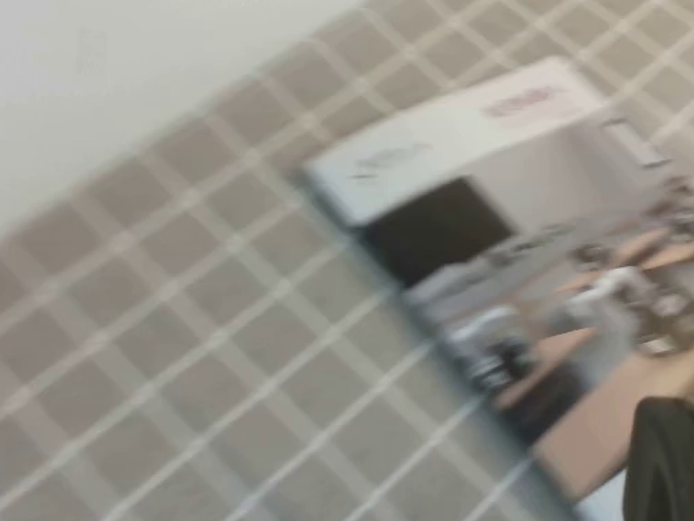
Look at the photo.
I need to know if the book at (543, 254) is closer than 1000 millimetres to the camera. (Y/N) Y
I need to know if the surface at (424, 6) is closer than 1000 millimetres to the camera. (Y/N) Y
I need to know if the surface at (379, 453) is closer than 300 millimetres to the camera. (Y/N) N
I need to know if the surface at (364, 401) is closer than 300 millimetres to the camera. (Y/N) N
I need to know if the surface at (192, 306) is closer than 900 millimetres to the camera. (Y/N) Y
